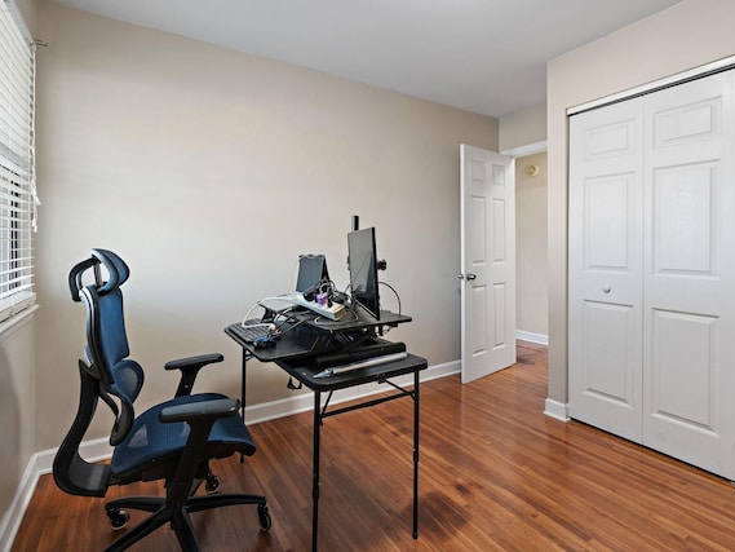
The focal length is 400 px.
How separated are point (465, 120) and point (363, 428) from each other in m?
2.96

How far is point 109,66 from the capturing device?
7.57 feet

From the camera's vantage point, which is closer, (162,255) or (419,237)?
(162,255)

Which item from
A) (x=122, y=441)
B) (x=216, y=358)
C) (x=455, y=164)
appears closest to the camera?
(x=122, y=441)

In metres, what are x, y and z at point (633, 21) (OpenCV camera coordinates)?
(1.58, -1.51, 2.35)

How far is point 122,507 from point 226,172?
1.95 metres

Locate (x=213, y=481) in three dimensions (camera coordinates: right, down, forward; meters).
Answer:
(-0.78, 1.05, 2.03)

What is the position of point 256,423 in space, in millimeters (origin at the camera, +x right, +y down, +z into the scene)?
(-785, 1042, 2813)

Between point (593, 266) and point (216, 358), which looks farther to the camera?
point (593, 266)

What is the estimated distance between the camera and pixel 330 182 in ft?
10.1

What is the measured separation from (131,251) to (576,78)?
3.10 meters

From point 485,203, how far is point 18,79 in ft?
10.9

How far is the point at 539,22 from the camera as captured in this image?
2.36 metres

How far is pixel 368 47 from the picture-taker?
266 cm

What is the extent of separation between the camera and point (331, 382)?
1.50 metres

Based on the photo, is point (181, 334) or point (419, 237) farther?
point (419, 237)

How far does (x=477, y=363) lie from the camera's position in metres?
3.68

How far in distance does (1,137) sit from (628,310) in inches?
134

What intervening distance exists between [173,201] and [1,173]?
896mm

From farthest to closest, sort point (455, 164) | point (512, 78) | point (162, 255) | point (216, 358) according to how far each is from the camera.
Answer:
point (455, 164) → point (512, 78) → point (162, 255) → point (216, 358)

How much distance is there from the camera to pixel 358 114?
3.22 meters

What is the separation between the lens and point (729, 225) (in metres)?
2.05

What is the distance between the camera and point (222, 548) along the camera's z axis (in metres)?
1.64
